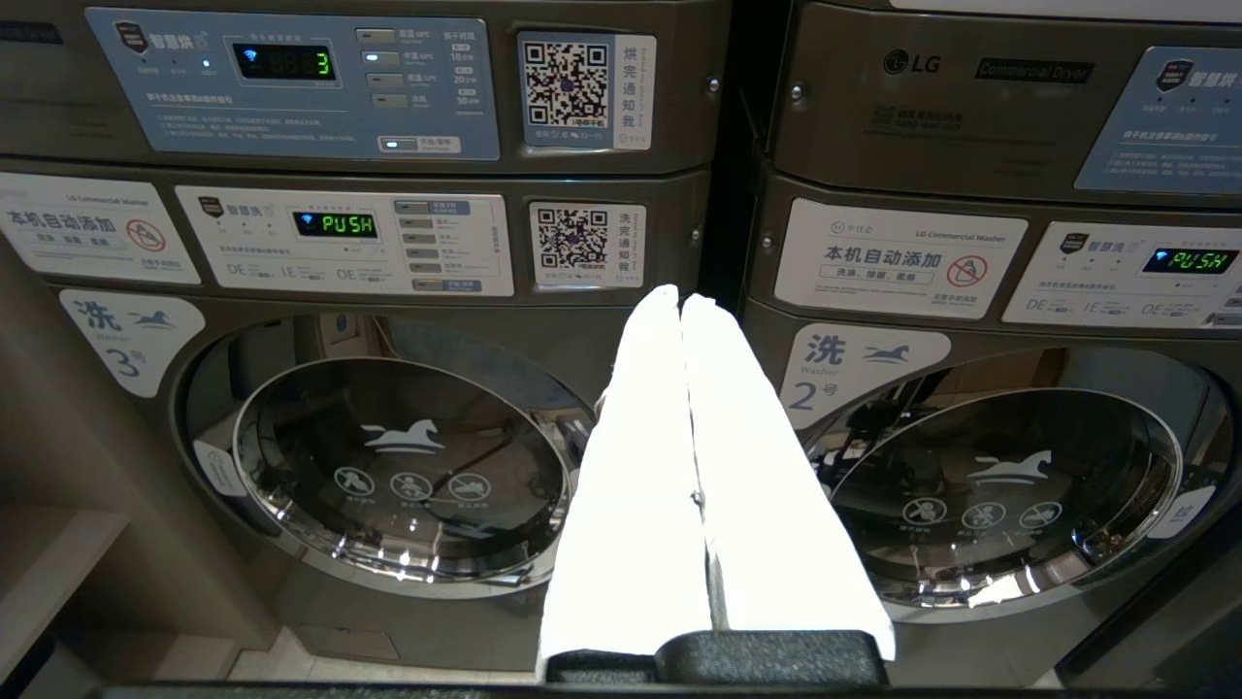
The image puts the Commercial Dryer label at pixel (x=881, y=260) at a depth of 56.0 cm.
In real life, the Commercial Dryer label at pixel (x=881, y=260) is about 19.4 cm long.
